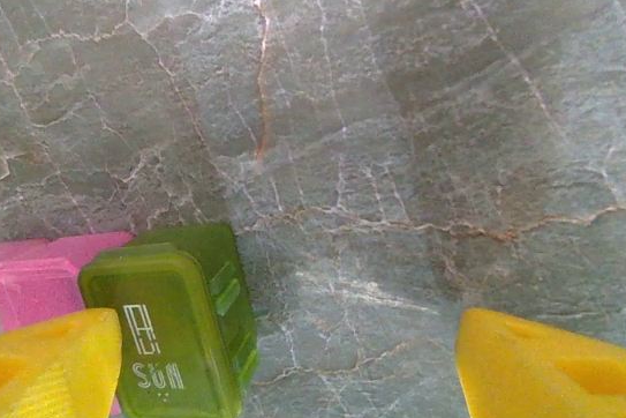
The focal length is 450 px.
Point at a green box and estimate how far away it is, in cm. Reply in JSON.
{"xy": [173, 284], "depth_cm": 8.7}
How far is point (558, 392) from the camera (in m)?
0.061
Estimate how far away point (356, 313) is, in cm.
10.3
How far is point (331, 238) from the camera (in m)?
0.101
